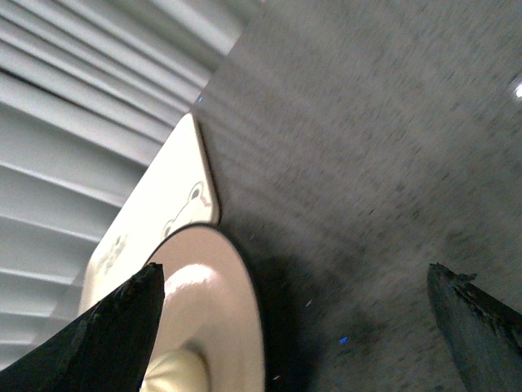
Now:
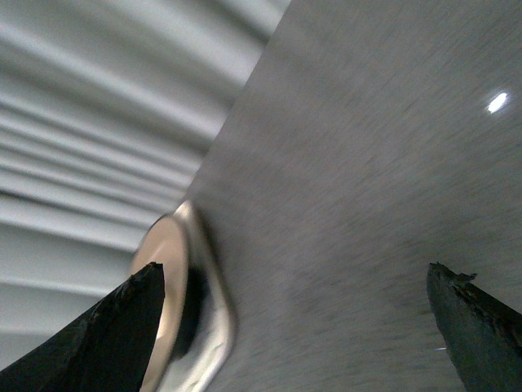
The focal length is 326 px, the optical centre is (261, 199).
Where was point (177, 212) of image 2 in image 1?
[177, 124]
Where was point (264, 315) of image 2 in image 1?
hidden
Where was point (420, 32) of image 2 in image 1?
out of view
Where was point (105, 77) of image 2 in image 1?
out of view
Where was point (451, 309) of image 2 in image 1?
on the gripper
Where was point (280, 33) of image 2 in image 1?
out of view
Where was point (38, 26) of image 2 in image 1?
out of view
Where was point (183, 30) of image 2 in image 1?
out of view
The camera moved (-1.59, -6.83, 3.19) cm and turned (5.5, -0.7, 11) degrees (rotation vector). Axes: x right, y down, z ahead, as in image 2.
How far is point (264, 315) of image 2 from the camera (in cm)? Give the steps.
Match in image 1: hidden, so can't triangulate
Estimated depth ≈ 29.9 cm
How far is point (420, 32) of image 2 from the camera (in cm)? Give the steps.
Match in image 1: out of view, so can't triangulate
Estimated depth ≈ 22.7 cm
